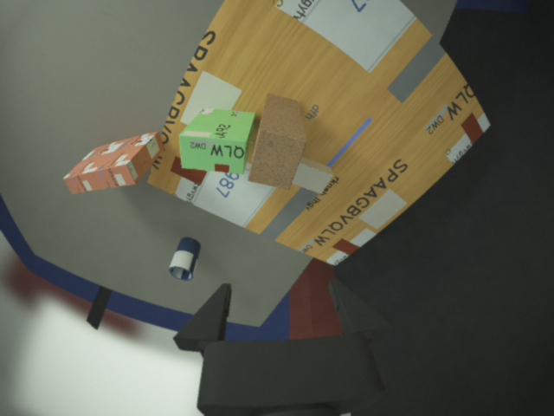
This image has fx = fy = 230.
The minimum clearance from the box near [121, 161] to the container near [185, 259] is 19 centimeters.
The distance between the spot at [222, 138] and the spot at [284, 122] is 6 centimeters.
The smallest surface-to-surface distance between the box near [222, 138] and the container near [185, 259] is 22 centimeters.
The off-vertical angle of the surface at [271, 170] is 90°.
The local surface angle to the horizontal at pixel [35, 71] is 0°.
